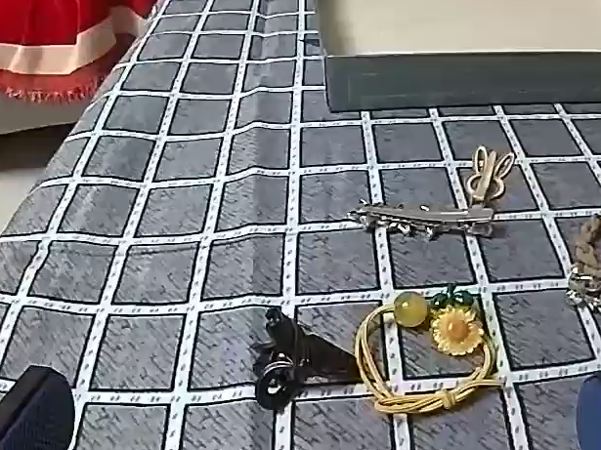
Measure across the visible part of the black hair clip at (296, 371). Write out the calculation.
Actual span: about 3.0 cm
Opposite edges: (272, 410), (318, 336)
Span in pixels = sqrt((318 - 272)^2 + (410 - 336)^2) = 87 px
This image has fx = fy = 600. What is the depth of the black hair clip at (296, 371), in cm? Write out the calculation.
Depth = focal length * actual span / span in pixels = 600 * 3.0 / 87 = 20.7 cm
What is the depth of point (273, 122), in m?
0.338
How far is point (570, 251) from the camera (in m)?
0.247
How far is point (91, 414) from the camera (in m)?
0.197
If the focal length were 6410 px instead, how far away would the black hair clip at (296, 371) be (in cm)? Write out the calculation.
Depth = focal length * actual span / span in pixels = 6410 * 3.0 / 87 = 221.0 cm
